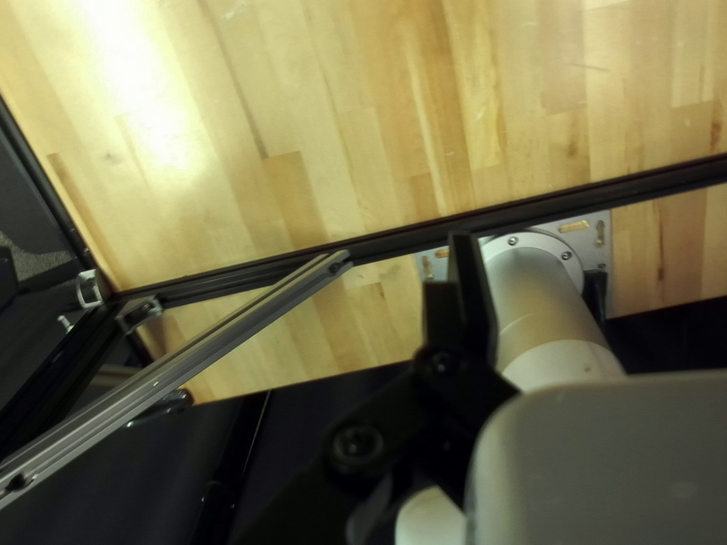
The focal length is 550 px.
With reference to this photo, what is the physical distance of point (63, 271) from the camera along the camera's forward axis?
0.569 metres

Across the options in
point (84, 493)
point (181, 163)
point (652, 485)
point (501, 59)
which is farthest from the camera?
point (84, 493)

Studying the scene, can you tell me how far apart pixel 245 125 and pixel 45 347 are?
25.7 cm

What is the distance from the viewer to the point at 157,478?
0.806 metres

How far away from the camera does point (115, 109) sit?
467 mm

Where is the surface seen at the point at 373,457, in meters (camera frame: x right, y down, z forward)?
(0.002, 0.030, 0.090)

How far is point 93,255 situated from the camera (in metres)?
0.537

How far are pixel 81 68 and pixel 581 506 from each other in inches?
19.63

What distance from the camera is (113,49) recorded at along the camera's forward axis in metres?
0.443

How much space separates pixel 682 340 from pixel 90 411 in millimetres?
601

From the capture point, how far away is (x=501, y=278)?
1.543ft

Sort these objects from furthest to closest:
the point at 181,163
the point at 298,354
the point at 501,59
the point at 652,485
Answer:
the point at 298,354 → the point at 181,163 → the point at 501,59 → the point at 652,485

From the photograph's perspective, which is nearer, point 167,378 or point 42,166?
point 167,378

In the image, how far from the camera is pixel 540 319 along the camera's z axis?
0.402 meters

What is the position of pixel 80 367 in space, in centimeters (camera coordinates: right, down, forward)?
(-22.6, 7.6, 45.9)

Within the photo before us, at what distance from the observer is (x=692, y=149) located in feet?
1.521

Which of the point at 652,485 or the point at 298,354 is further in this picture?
the point at 298,354

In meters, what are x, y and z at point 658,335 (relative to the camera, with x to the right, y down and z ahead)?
(0.353, 0.076, 0.630)

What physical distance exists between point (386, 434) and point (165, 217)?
18.30 inches

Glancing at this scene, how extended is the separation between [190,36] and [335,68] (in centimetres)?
11.3

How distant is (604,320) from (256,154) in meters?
0.388

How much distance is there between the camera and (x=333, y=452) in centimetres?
9.2

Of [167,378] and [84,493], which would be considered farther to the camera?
[84,493]
